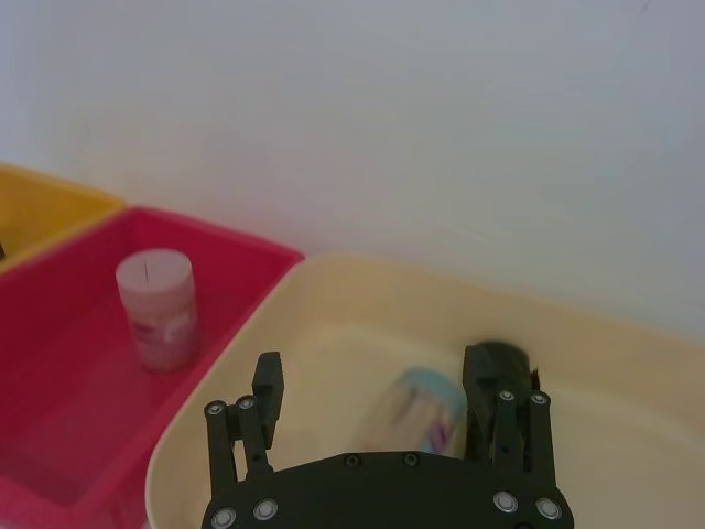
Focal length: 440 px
viewer distance to pixel column 293, row 216 = 442 millimetres
depth to pixel column 197, row 92 = 405 millimetres
pixel column 413, row 181 depth estimate = 384 millimetres
camera range to pixel column 167, row 53 = 395 millimetres
sensor-to-pixel column 442, row 493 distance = 102 millimetres
